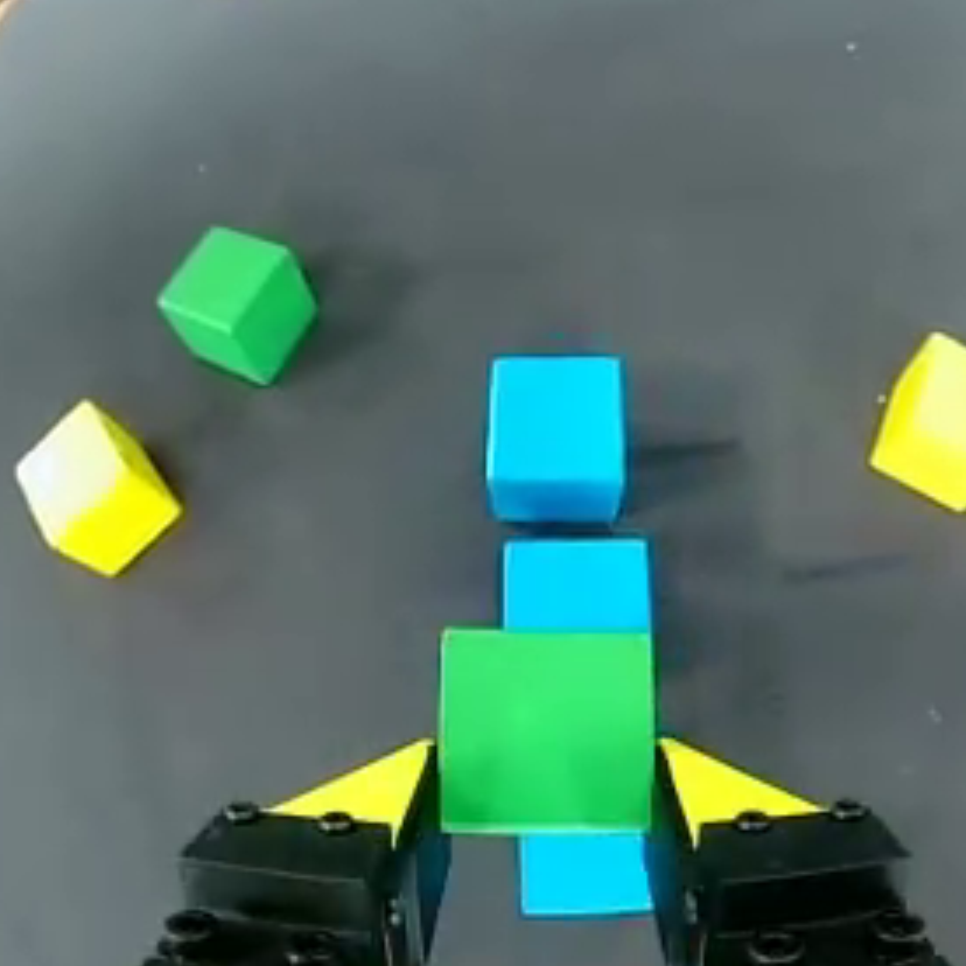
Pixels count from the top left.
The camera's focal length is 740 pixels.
### Reading this photo left to right like a line of text, which comes first, the green cube seen at (544,708) or the yellow cube seen at (103,505)?
The yellow cube.

### If the green cube seen at (544,708) were moved to exactly where the blue cube seen at (554,404) is, would it look bigger in the photo?
No.

### If the camera focused exactly on the green cube seen at (544,708), would the blue cube seen at (554,404) be blurred because it lies behind the focus or in front of the focus?
Behind the focus.

### Reading the image from its top edge downward, does the blue cube seen at (554,404) come after the green cube seen at (544,708)?
No.

